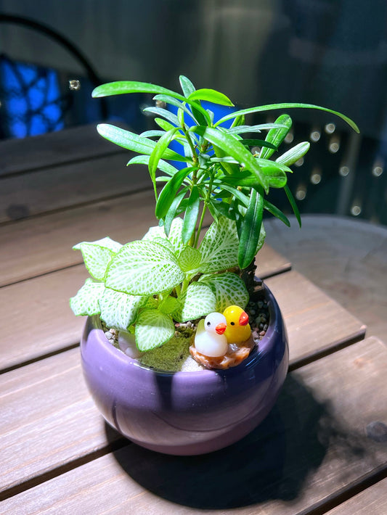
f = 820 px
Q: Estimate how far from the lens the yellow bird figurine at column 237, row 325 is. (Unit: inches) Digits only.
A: 16.1
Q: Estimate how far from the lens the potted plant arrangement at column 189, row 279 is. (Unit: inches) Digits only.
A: 17.5
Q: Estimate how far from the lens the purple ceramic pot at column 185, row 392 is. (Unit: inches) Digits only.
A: 16.0
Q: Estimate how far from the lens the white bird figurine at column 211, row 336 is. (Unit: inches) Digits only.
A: 15.9
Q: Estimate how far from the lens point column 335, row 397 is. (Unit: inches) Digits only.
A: 19.4
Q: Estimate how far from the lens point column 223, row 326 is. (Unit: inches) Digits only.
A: 15.7
